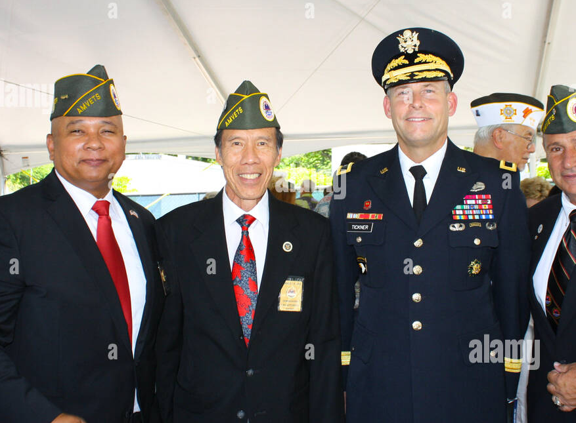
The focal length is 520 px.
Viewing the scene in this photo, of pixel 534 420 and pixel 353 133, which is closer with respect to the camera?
pixel 534 420

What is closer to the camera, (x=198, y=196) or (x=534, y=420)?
(x=534, y=420)

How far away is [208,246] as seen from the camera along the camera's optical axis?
5.78 feet

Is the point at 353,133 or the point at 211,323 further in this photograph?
the point at 353,133

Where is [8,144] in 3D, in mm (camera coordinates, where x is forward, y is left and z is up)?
(9269, 4814, 1156)

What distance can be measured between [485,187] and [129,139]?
797 centimetres

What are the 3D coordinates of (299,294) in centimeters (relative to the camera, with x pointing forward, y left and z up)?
(173, -4, -28)

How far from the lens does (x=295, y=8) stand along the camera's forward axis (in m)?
5.52

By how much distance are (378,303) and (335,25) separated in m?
4.61

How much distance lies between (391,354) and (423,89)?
0.89 metres

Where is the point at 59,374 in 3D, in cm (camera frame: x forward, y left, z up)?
(153, 65, -47)

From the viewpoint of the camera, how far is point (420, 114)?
172 cm

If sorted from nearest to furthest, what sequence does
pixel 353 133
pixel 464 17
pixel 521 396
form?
1. pixel 521 396
2. pixel 464 17
3. pixel 353 133

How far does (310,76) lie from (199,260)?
5.47 metres

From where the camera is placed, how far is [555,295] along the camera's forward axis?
174 cm

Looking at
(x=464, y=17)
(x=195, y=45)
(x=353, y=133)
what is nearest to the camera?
(x=464, y=17)

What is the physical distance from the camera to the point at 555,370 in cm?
168

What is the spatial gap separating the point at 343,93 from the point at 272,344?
593 centimetres

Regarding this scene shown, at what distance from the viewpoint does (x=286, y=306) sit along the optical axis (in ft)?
5.65

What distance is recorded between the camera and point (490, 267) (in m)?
1.81

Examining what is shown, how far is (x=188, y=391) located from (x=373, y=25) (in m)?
4.84

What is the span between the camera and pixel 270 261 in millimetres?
1739

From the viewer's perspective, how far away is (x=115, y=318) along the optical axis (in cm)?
159
